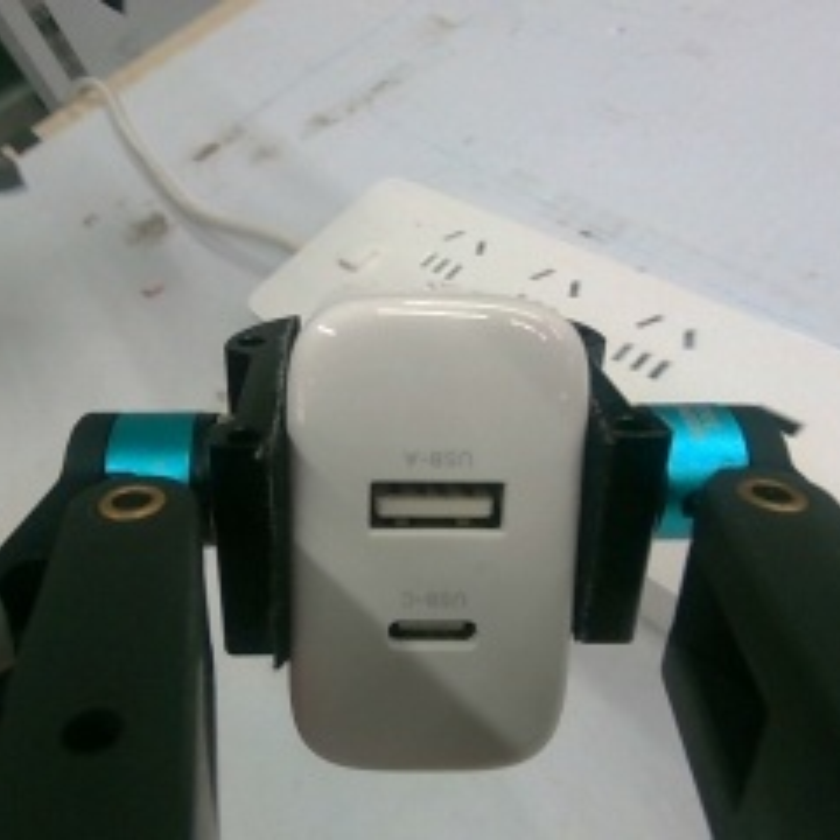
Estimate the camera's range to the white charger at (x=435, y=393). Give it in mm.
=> approximately 91 mm
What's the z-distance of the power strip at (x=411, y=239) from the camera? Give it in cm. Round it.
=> approximately 29 cm
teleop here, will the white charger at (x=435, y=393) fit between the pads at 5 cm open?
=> yes
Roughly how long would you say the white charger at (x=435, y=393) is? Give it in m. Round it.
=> approximately 0.06 m
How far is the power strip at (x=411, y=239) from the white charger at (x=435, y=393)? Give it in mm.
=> approximately 210 mm
